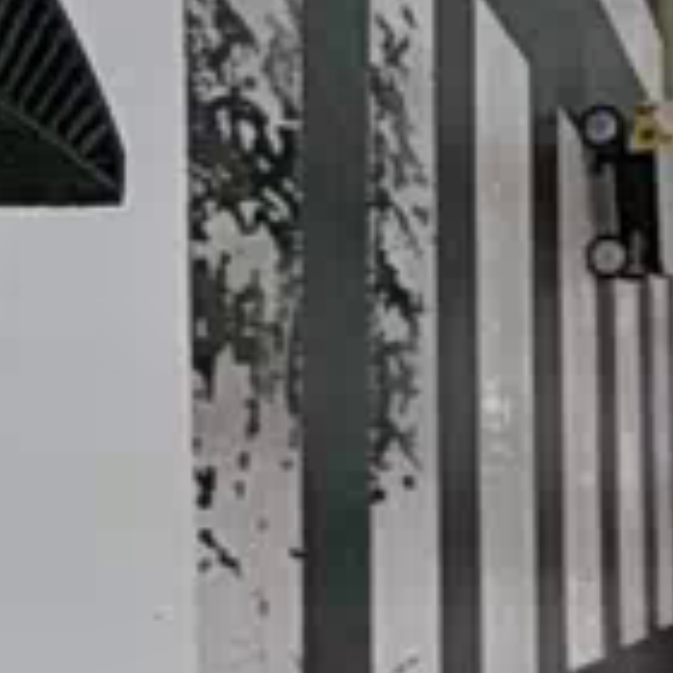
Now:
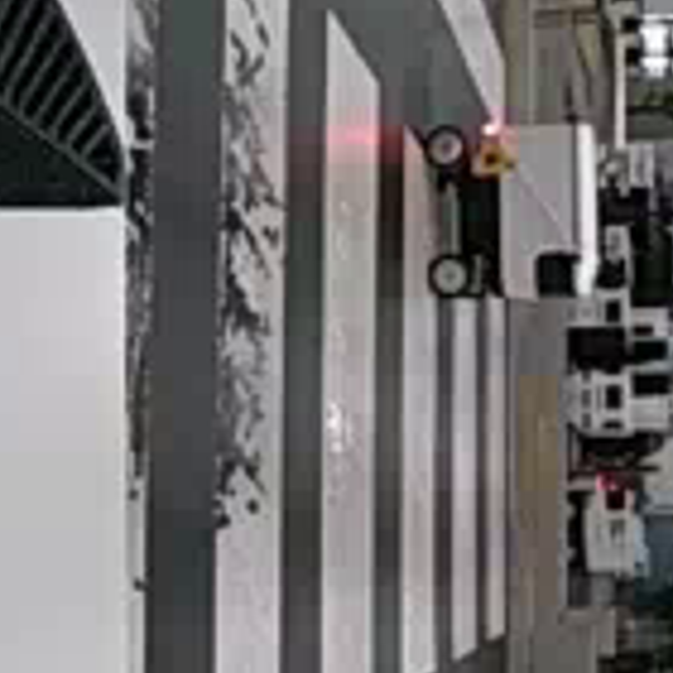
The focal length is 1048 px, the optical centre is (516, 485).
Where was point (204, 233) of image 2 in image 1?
[352, 211]
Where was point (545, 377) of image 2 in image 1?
out of view
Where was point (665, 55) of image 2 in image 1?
out of view
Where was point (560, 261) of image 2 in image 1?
out of view
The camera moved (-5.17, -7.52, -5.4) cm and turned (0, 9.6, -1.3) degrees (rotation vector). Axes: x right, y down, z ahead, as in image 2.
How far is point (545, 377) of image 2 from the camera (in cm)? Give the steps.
Same point in image 1: out of view, so can't triangulate
Depth ≈ 756.3 cm
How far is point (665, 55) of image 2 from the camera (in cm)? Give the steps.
Same point in image 1: out of view, so can't triangulate
Depth ≈ 1190.2 cm
